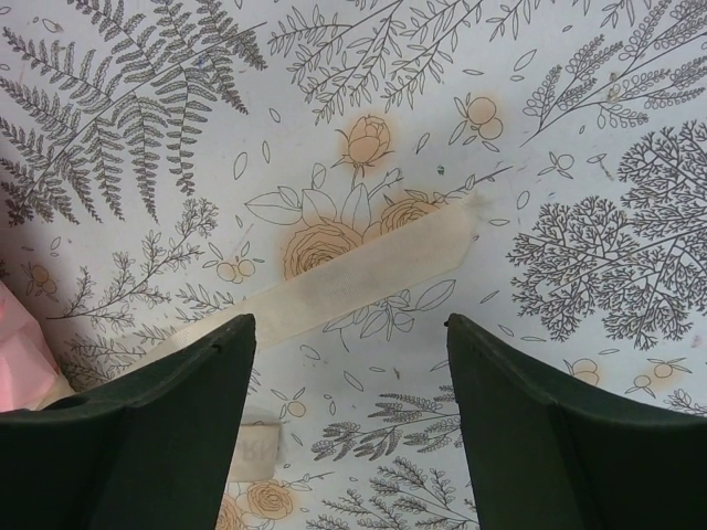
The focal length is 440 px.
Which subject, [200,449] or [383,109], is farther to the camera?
[383,109]

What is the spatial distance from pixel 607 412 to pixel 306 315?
0.145m

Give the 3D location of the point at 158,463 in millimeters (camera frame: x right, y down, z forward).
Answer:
(-35, 35, 78)

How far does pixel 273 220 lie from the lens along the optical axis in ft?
0.622

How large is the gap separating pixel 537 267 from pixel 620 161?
0.159 feet

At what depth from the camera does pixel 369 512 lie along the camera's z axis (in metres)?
0.229

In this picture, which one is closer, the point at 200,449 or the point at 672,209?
the point at 200,449

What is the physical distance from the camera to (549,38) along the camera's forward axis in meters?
0.150

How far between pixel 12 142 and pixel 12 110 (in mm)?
15

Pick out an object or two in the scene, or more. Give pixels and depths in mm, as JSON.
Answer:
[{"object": "small paper tag", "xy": [256, 446], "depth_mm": 226}]

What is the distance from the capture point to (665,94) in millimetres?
149

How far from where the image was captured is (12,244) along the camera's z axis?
219 millimetres

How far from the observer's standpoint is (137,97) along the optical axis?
184 millimetres

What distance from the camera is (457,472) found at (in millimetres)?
211

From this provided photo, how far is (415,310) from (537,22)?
0.118 metres

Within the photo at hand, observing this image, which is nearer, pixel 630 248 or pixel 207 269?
pixel 630 248

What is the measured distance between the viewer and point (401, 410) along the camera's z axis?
0.677 feet

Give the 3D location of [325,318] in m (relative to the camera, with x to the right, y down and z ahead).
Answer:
(-0.013, 0.022, 0.199)
